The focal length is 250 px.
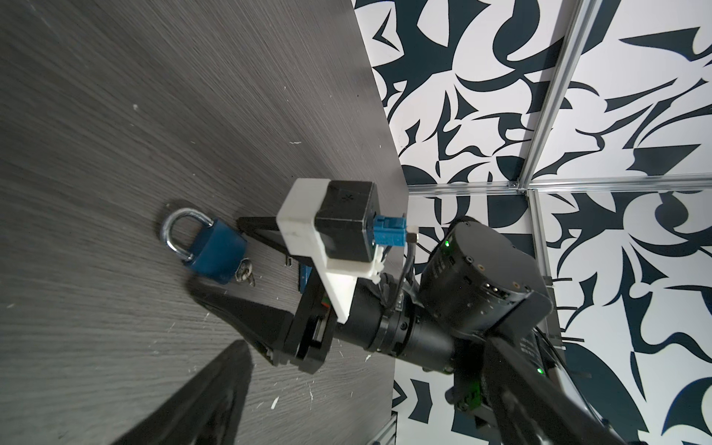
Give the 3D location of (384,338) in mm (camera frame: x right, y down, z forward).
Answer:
(15, 89, 189)

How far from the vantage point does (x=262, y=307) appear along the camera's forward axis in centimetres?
16.8

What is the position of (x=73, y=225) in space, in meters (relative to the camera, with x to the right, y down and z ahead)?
(-0.148, 0.006, 0.126)

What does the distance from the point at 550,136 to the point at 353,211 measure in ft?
2.75

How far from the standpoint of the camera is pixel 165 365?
0.17 metres

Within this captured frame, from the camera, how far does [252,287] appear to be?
0.775 feet

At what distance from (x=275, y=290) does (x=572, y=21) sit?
674 millimetres

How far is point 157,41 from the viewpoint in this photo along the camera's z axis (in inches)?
6.34

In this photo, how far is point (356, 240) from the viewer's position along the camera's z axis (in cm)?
11.7

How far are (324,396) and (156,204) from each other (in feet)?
1.09

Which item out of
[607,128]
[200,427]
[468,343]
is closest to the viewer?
[200,427]

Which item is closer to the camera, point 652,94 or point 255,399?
point 255,399

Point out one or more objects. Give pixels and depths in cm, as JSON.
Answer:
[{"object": "silver key", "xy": [245, 274], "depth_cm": 22.7}]

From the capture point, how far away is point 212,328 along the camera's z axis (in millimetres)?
197

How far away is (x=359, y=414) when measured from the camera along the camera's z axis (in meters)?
0.49

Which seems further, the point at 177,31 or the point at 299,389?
the point at 299,389

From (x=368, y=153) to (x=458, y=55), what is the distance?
11.77 inches

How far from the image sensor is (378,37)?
0.56 metres
